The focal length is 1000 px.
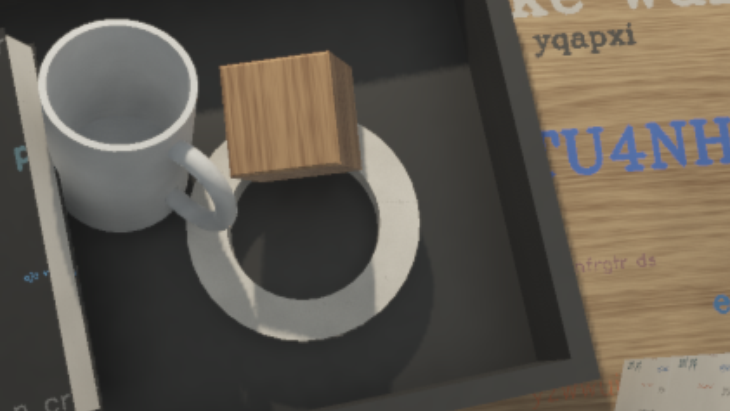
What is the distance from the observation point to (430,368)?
508mm

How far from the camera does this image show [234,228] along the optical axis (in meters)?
0.516

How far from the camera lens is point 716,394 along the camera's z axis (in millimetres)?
382

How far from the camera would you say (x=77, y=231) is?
513 mm
